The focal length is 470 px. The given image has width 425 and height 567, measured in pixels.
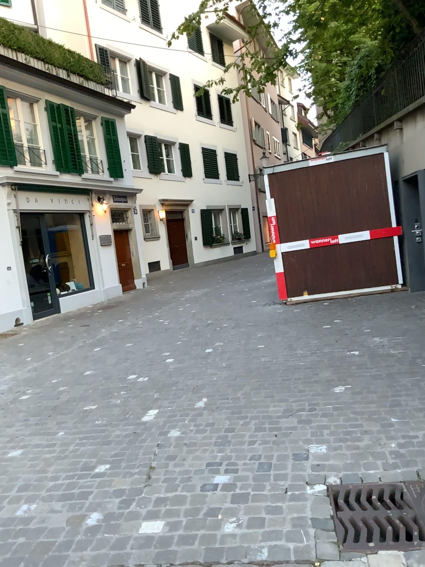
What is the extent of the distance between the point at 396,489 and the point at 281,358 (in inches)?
101

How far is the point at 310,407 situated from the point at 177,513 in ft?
4.79

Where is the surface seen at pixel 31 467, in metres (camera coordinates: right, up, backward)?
(-1.20, -1.27, -3.14)

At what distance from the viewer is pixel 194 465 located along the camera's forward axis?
287 cm

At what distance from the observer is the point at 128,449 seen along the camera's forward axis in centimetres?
321

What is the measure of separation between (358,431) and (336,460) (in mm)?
379

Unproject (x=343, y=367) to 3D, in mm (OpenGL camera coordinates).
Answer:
(1204, -826, -4312)

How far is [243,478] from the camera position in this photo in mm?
2639

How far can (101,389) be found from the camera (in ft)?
15.4

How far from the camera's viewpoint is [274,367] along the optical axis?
4664mm

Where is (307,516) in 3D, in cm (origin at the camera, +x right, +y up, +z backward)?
(46, -114, -225)

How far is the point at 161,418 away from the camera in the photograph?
372 centimetres

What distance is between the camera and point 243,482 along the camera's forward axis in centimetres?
259

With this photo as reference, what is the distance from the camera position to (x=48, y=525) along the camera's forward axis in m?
2.46

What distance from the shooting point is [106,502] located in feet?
8.48
